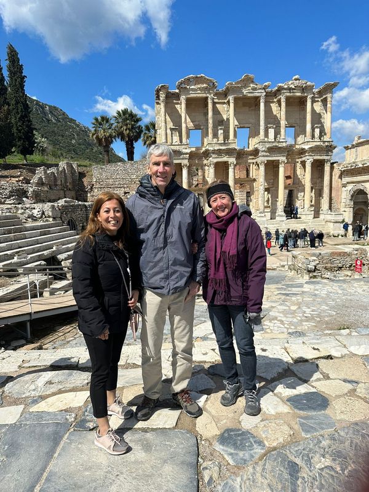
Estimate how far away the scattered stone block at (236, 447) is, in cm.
204.7
